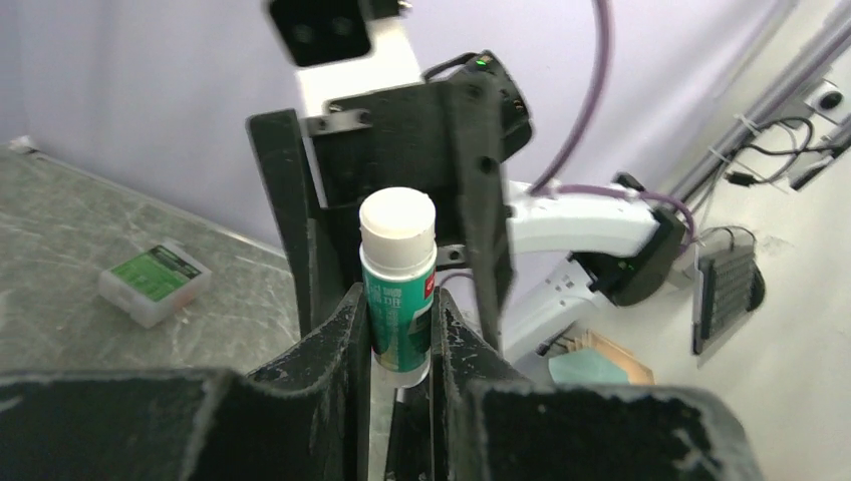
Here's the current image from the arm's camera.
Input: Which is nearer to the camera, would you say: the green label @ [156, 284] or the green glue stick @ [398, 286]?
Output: the green glue stick
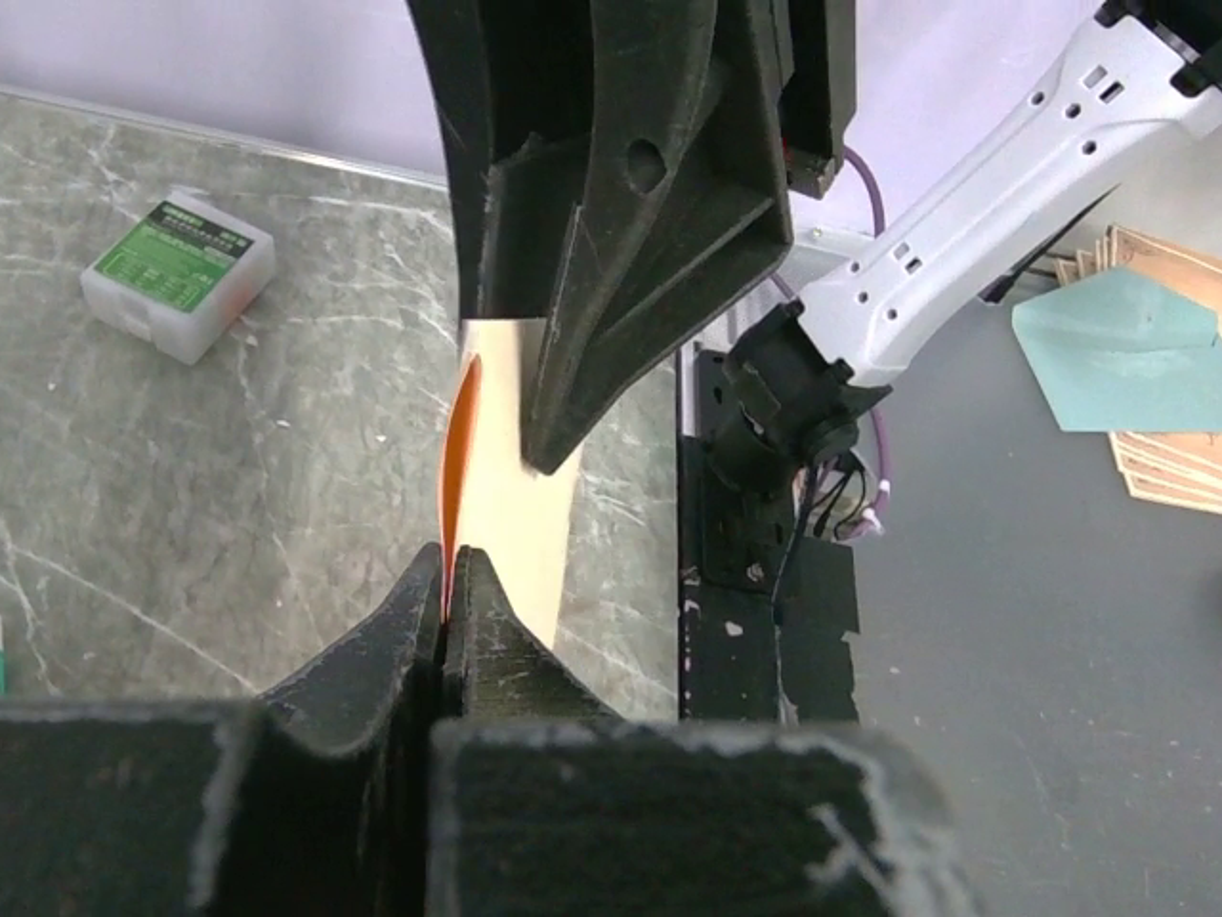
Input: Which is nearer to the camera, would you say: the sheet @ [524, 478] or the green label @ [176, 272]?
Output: the sheet
